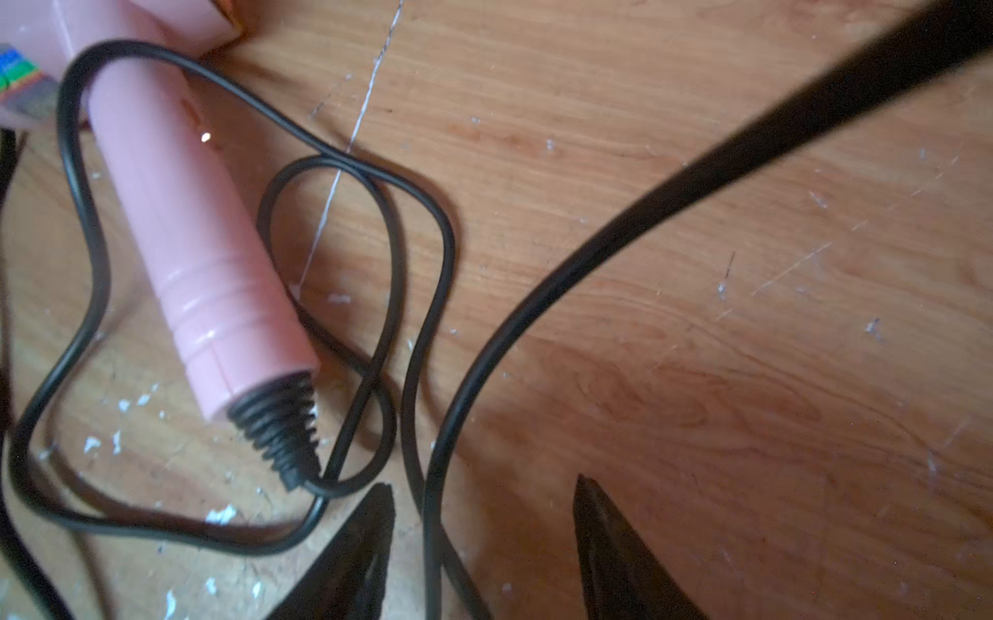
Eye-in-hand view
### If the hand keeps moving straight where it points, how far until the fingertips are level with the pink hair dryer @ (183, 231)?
About 4.7 cm

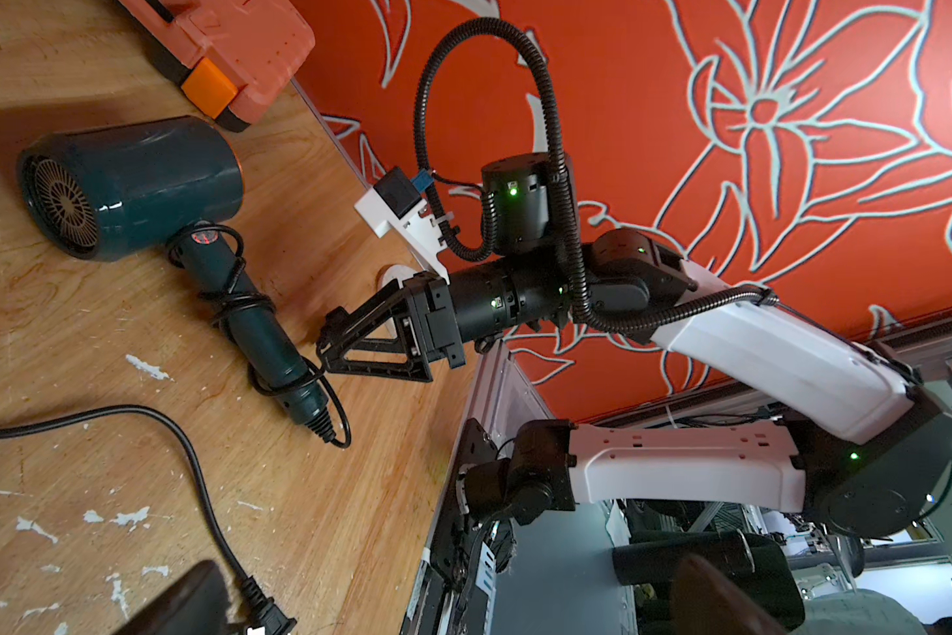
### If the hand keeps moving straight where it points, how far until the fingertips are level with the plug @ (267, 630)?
About 11.2 cm

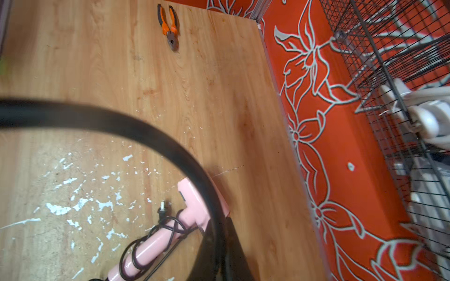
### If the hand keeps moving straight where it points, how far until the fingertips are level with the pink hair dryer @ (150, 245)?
About 11.3 cm

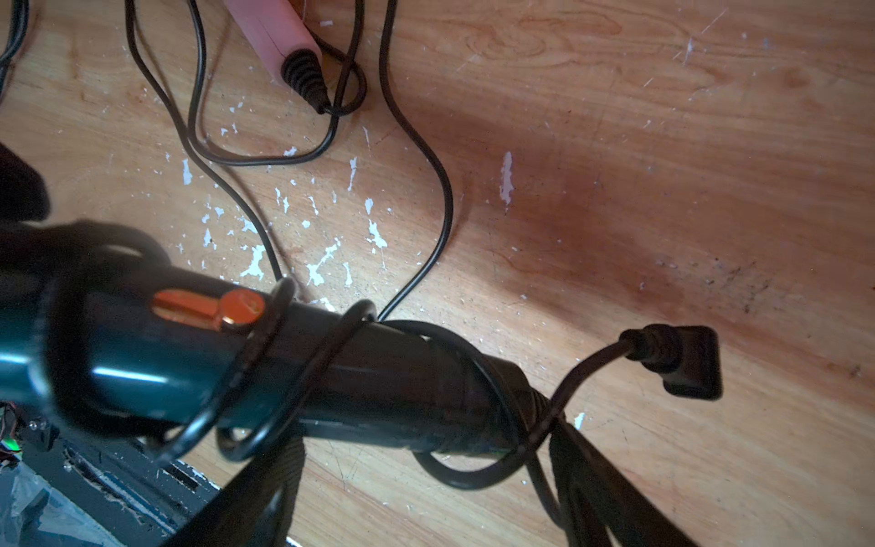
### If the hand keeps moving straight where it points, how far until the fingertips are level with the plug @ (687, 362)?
About 1.8 cm

